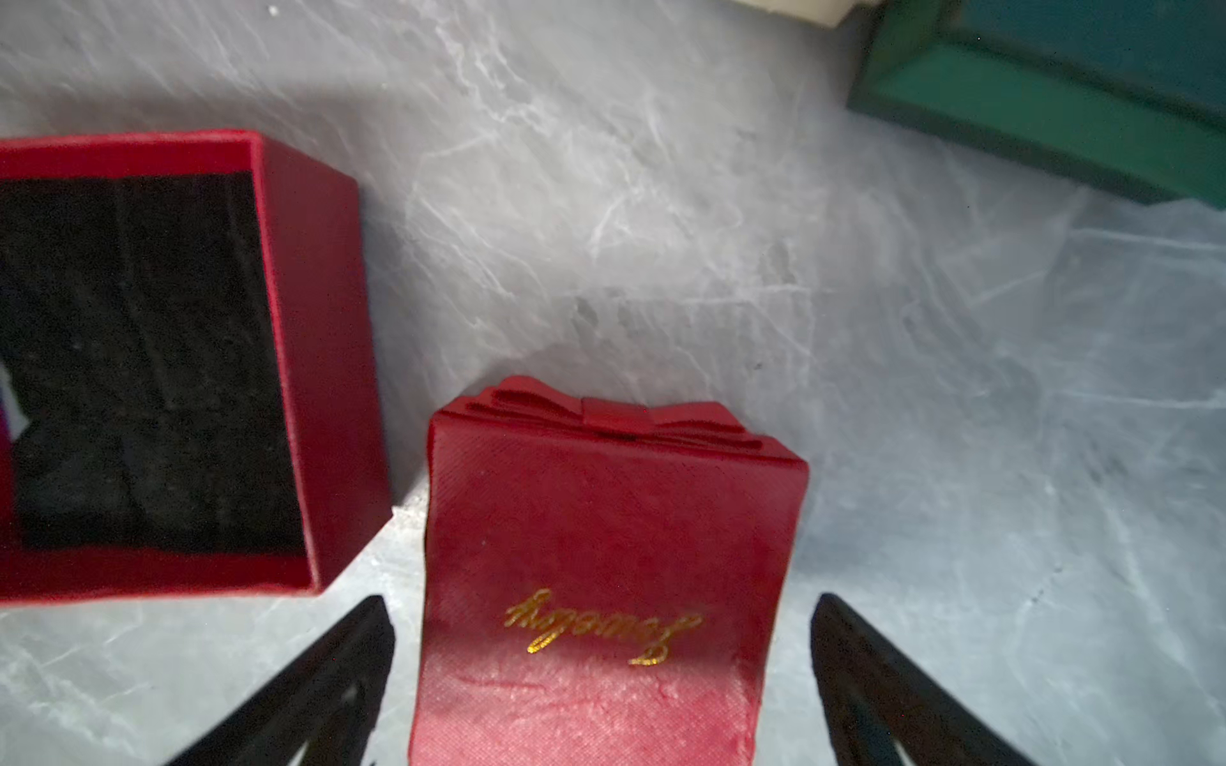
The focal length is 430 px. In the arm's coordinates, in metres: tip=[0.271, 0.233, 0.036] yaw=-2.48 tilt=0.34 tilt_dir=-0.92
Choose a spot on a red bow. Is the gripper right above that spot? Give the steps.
Red bow: pixel (700, 424)
Going straight down, the gripper lands at: (602, 610)
Offset right in the image ≈ 0.022 m
Offset up in the image ≈ 0.039 m
Image right, in the arm's axes = (cos(yaw), sin(yaw)) = (cos(-2.48), sin(-2.48)) = (-0.789, -0.614)
Image up, in the arm's axes = (-sin(yaw), cos(yaw)) = (0.614, -0.789)
Move = offset right × image right + offset up × image up = 0.022 × (-0.789, -0.614) + 0.039 × (0.614, -0.789) = (0.007, -0.044) m
Goal = tip + move = (0.271, 0.233) + (0.007, -0.044) = (0.278, 0.189) m
Distance to move = √(0.007² + (-0.044)²) = 0.045 m
Lined up (within 0.02 m)? 0.045 ≥ 0.02, so no
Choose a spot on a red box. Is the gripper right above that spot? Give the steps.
Red box: pixel (610, 525)
Going straight down, the gripper lands at: (602, 610)
Offset right in the image ≈ 0.001 m
Offset up in the image ≈ 0.019 m
Image right, in the arm's axes = (cos(yaw), sin(yaw)) = (cos(-2.48), sin(-2.48)) = (-0.789, -0.614)
Image up, in the arm's axes = (-sin(yaw), cos(yaw)) = (0.614, -0.789)
Move = offset right × image right + offset up × image up = 0.001 × (-0.789, -0.614) + 0.019 × (0.614, -0.789) = (0.011, -0.016) m
Goal = tip + move = (0.271, 0.233) + (0.011, -0.016) = (0.282, 0.217) m
Distance to move = √(0.011² + (-0.016)²) = 0.019 m
Lined up (within 0.02 m)? 0.019 < 0.02, so yes
